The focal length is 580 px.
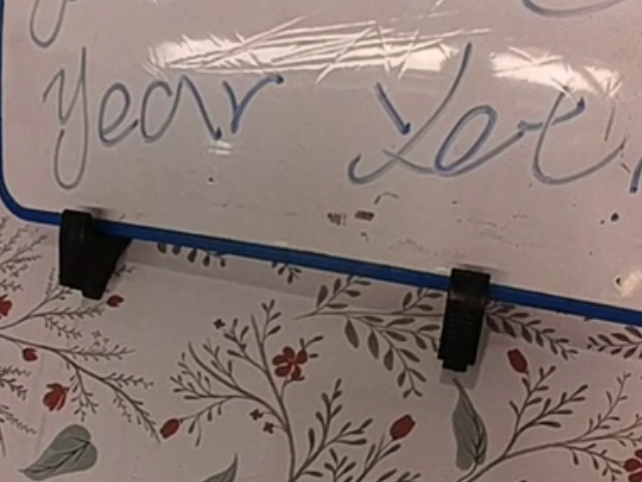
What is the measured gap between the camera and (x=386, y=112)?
0.186 meters

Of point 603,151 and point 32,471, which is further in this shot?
point 32,471

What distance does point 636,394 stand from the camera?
0.628 feet

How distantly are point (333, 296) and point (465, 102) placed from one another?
9.0 centimetres

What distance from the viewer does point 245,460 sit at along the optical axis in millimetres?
191

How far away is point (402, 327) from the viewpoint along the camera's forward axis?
0.214m

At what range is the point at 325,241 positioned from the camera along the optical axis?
20.2 cm

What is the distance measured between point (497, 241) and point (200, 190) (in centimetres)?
10.7

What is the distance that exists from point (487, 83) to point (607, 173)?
0.049 m

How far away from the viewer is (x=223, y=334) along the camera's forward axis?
218mm

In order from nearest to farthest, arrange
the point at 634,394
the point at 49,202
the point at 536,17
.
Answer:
the point at 536,17, the point at 634,394, the point at 49,202

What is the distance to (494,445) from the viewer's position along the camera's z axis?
7.36 inches

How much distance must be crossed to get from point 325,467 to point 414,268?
76mm

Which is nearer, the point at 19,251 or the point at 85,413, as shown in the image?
the point at 85,413

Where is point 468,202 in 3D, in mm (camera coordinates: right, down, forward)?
(49, -13, 187)

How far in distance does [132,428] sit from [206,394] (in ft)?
0.103

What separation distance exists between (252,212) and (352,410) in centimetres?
7.9

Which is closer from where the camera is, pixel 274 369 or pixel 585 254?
pixel 585 254

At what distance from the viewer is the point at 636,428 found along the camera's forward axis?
0.184 meters

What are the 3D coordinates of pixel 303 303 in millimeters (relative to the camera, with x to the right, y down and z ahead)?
(-7, 24, 222)

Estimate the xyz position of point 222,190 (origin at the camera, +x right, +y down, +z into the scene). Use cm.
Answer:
(-3.6, -1.9, 20.7)

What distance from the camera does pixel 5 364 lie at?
0.217m

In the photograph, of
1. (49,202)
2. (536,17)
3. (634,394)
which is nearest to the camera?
(536,17)
